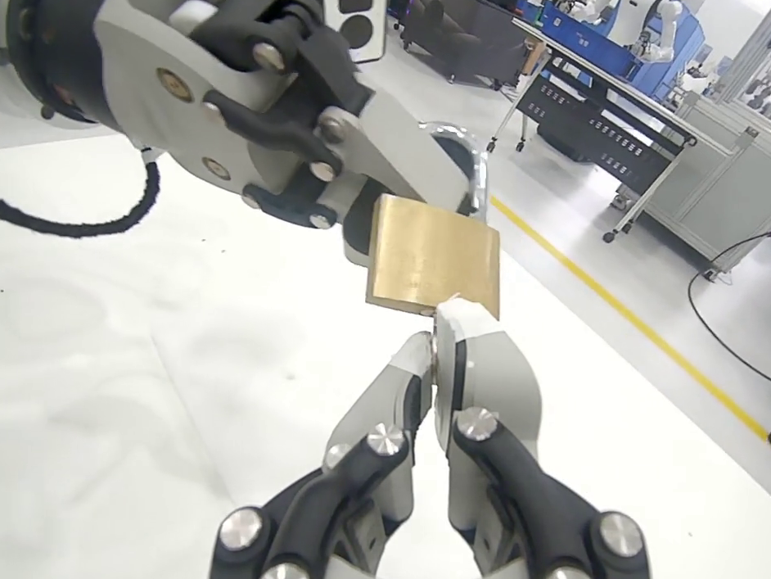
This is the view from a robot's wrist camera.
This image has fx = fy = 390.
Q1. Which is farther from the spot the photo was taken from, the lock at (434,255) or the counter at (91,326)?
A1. The counter.

